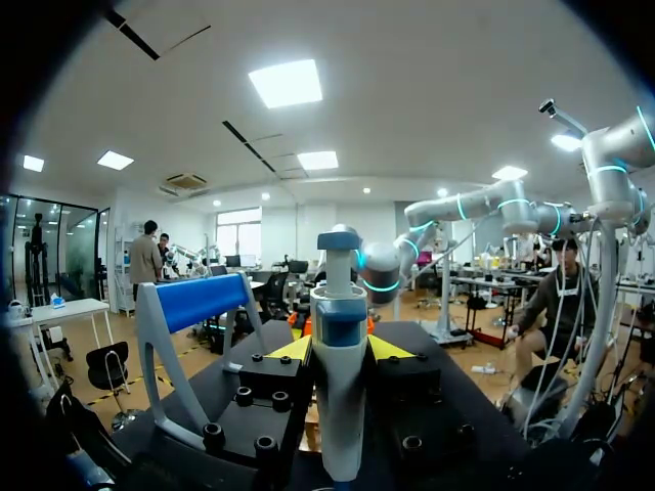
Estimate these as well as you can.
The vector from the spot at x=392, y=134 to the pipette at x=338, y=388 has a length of 10.0 feet.
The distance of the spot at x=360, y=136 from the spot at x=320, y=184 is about 6.0 feet.
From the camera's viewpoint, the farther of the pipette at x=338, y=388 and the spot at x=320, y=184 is the spot at x=320, y=184.
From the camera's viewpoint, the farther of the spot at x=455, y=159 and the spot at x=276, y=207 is the spot at x=276, y=207.
